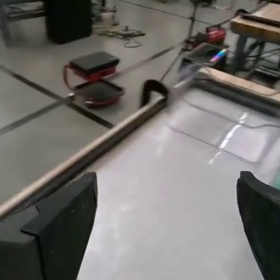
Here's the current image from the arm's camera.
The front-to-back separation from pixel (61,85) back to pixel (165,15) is 2.43 m.
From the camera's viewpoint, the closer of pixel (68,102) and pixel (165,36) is pixel (68,102).
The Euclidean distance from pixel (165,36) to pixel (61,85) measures 2.18 m.
